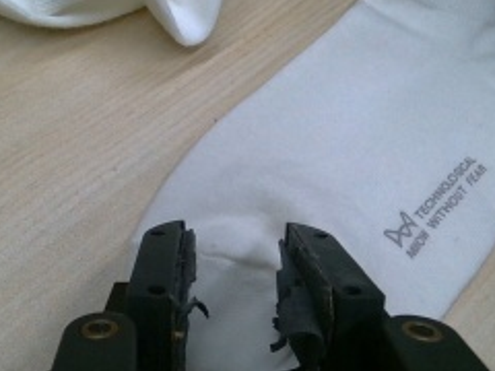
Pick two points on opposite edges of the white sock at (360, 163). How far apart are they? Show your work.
Real span ≈ 8.3 cm
Edges: (280, 72), (464, 283)
Span in the image = √((464 - 280)² + (283 - 72)²) = 280 px
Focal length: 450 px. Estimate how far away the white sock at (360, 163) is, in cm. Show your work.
Distance = focal length · real span / span in the image = 450 · 8.3 / 280 = 13.3 cm
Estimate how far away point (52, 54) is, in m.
0.138
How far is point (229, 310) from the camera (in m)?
0.102
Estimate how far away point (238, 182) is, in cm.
11.7
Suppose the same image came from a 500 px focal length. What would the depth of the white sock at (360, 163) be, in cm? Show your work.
Distance = focal length · real span / span in the image = 500 · 8.3 / 280 = 14.8 cm
